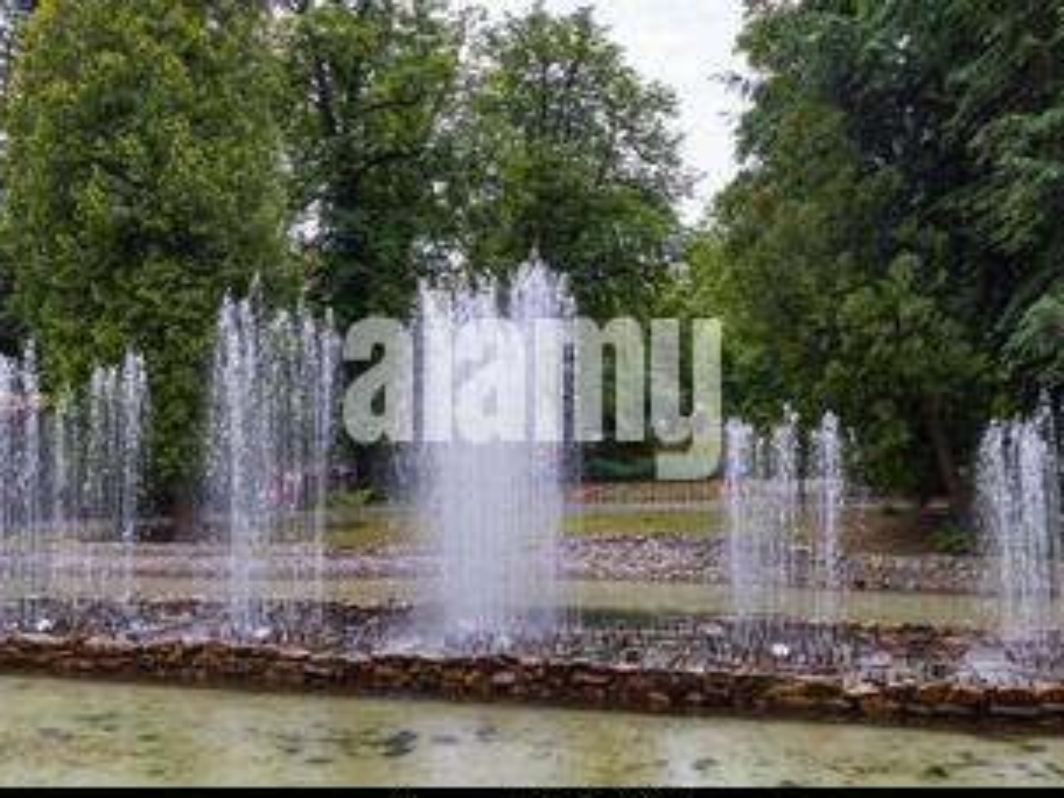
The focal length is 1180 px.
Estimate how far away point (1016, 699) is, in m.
8.172
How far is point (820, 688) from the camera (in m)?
8.512
